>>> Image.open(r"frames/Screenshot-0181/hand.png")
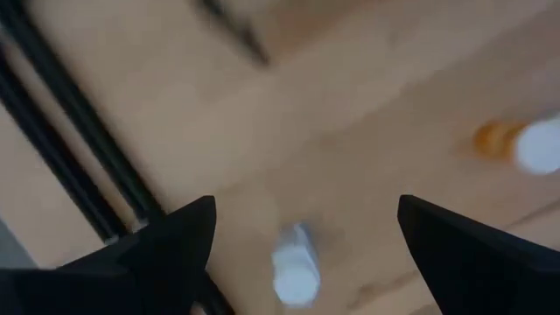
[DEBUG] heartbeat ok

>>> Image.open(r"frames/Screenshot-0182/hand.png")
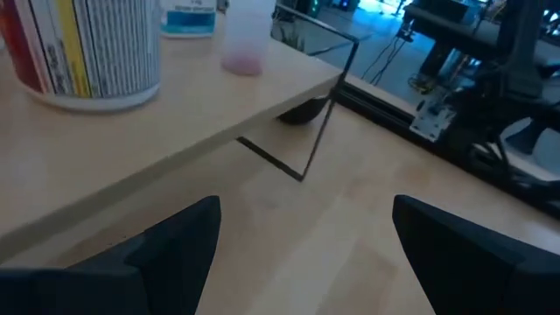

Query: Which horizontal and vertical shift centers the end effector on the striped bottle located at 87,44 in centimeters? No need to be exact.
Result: left: 9 cm / up: 6 cm
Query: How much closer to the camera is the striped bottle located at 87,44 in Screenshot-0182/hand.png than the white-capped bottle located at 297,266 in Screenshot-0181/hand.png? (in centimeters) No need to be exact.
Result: 13 cm
